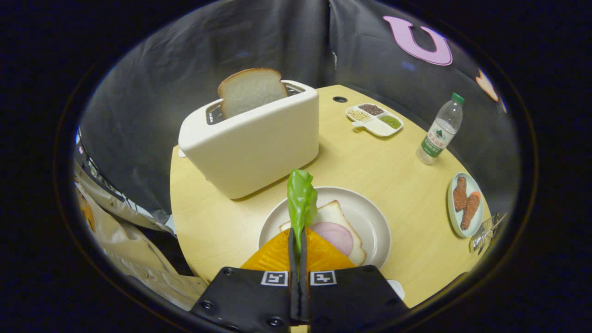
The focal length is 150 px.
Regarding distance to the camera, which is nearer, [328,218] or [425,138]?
[328,218]

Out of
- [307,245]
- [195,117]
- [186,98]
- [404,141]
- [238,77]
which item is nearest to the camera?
[307,245]

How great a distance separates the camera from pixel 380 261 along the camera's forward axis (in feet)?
0.542

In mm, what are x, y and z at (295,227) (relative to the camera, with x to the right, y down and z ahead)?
(-4, 56, 126)

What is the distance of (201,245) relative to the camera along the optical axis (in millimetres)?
213

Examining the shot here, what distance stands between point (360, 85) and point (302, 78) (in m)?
0.291

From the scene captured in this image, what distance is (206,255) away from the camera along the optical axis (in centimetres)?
20.2

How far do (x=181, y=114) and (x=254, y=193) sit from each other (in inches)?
23.66

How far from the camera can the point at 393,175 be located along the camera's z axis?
0.284 metres

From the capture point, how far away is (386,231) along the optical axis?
0.621 ft

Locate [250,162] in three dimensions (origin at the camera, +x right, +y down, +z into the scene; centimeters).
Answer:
(-7.1, -1.6, 20.9)

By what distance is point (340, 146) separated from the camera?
341 millimetres

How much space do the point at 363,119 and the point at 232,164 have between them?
359 millimetres

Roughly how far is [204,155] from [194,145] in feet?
0.068

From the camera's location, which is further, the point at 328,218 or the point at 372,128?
the point at 372,128

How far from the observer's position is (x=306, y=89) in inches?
7.17

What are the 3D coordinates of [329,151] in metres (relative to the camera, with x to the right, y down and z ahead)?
(0.066, -0.053, 0.335)

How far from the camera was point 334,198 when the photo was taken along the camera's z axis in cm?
24.2

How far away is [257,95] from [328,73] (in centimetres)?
67.7

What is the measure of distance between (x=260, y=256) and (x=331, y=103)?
52.6 centimetres

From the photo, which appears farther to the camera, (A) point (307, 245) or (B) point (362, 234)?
(B) point (362, 234)

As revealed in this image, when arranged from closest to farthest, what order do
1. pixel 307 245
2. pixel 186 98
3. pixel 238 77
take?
pixel 307 245 → pixel 238 77 → pixel 186 98

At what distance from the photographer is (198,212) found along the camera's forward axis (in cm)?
25.6
